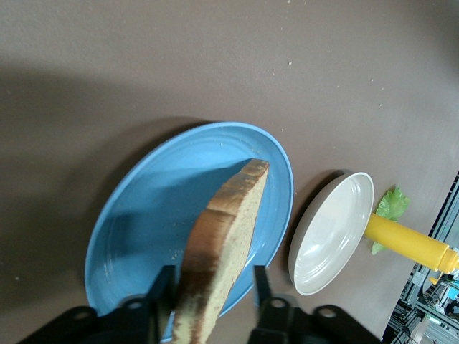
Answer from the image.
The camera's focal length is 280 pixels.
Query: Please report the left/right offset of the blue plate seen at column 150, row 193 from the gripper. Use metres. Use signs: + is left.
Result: +0.049
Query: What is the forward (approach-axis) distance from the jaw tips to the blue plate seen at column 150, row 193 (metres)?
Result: 0.040
